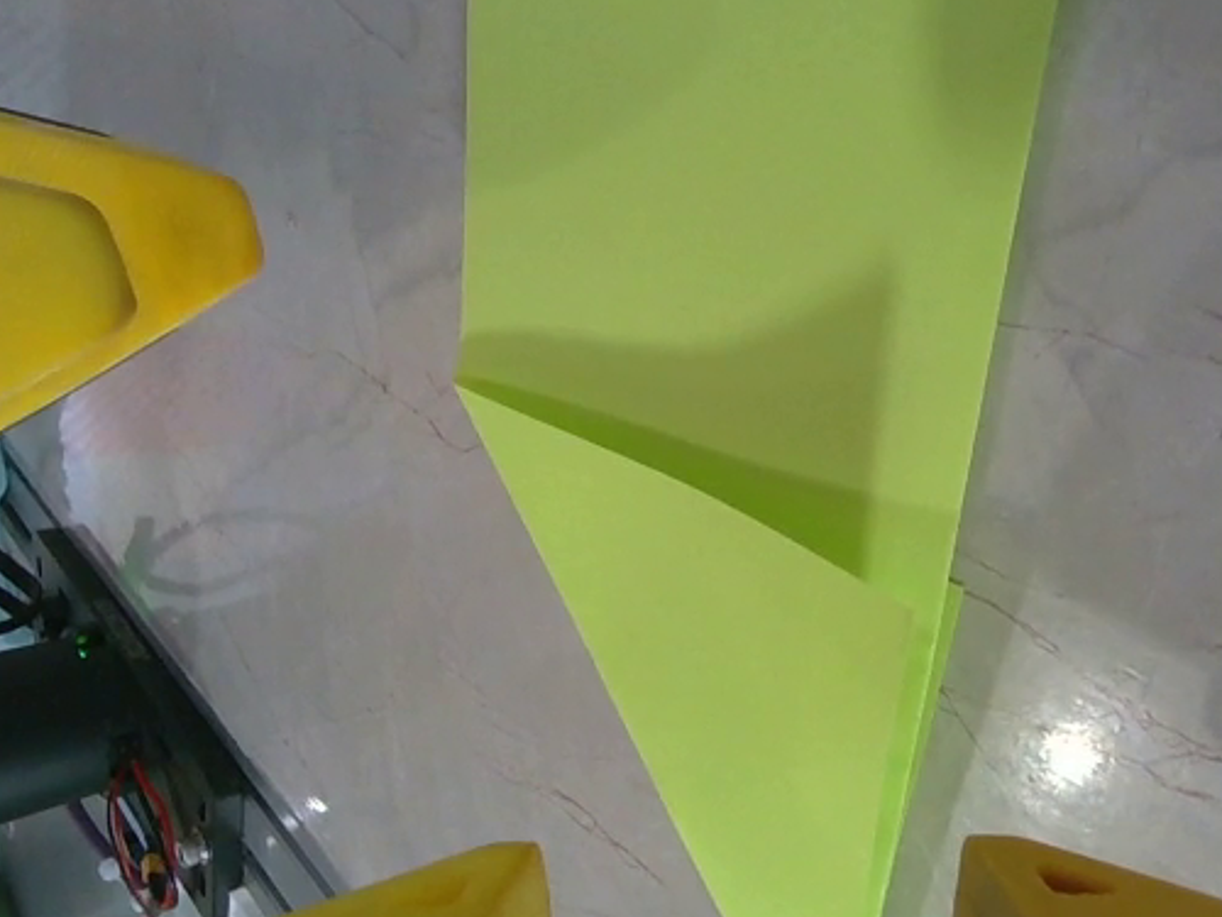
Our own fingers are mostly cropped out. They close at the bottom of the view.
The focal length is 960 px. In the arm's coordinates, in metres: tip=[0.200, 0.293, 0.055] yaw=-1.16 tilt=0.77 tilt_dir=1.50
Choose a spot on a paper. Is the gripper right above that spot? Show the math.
Paper: at (749, 155)
Where the gripper would land: (971, 760)
Offset right in the picture ≈ -0.031 m
Offset up in the picture ≈ 0.080 m
Picture right, in the arm's axes = (cos(yaw), sin(yaw)) = (cos(-1.16), sin(-1.16)) = (0.399, -0.917)
Picture up, in the arm's axes = (-sin(yaw), cos(yaw)) = (0.917, 0.399)
Move = offset right × picture right + offset up × picture up = -0.031 × (0.399, -0.917) + 0.080 × (0.917, 0.399) = (0.061, 0.060) m
Target = tip + move = (0.200, 0.293) + (0.061, 0.060) = (0.261, 0.353) m
Distance to move = √(0.061² + 0.060²) = 0.086 m
Lined up (within 0.02 m)? 0.086 ≥ 0.02, so no
